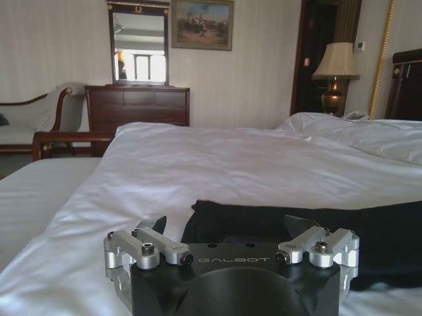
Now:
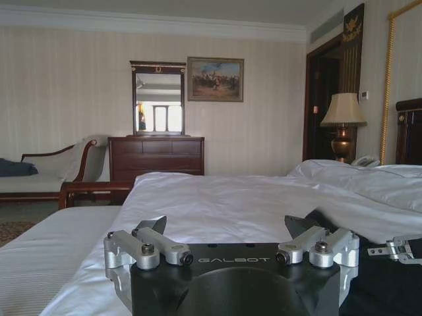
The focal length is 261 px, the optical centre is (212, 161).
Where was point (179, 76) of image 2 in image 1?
[162, 18]
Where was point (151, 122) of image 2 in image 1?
[133, 71]
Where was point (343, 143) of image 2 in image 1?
[334, 97]
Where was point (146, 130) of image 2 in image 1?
[126, 79]
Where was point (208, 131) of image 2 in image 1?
[193, 82]
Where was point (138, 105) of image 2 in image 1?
[117, 53]
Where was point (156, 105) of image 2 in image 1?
[137, 54]
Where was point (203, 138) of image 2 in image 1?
[188, 89]
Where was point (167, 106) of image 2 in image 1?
[149, 56]
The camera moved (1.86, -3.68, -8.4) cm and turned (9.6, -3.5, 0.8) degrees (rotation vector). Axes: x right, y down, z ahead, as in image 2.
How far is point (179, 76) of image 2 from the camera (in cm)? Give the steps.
Same point in image 1: (162, 18)
Lens distortion: small
Corrected for the turn = (162, 18) rotated by (-9.6, 3.5, -0.8) degrees = (180, 72)
Shift in y = 72 - 76 = -4 px, too small to triangulate
Depth by eye ≈ 355.9 cm
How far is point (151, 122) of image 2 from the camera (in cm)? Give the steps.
Same point in image 1: (133, 71)
Lens distortion: small
Corrected for the turn = (133, 71) rotated by (-9.6, 3.5, -0.8) degrees = (152, 120)
Shift in y = 120 - 122 = -2 px, too small to triangulate
Depth by eye ≈ 356.2 cm
